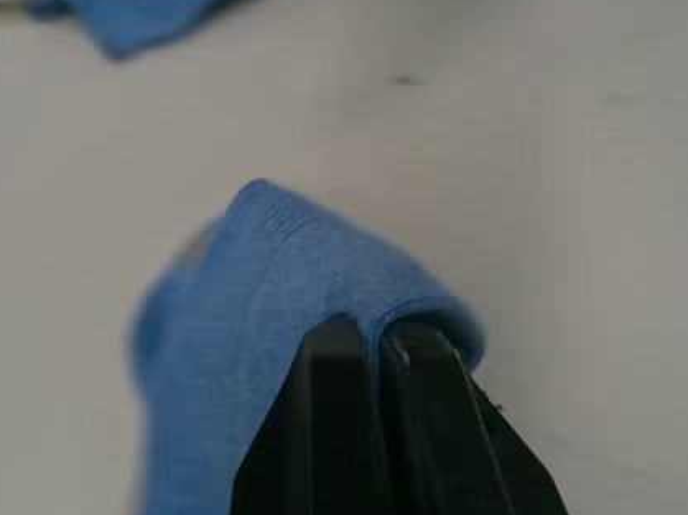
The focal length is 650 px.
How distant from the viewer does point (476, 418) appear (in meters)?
0.070

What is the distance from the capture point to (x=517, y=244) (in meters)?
0.160

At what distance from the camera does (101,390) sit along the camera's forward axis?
0.155m

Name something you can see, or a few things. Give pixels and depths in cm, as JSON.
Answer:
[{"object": "light blue carried sock", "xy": [257, 303], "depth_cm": 12.8}]

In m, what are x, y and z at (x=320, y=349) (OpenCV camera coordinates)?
(-0.003, 0.011, 0.079)

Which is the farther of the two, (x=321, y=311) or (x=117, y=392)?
(x=117, y=392)

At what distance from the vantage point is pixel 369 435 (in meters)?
0.066

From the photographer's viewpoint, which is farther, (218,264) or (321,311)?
(218,264)

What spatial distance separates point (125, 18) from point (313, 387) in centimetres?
19.9

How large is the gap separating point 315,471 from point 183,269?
116 mm

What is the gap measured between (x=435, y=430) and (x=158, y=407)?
9.4cm

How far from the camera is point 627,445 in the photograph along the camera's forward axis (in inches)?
5.27

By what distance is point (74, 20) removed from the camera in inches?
9.51

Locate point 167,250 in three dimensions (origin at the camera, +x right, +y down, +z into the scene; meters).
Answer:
(-0.048, -0.002, 0.175)

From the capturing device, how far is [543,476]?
6.7 cm

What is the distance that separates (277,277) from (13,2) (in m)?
0.196

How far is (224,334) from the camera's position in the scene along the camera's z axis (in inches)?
5.18
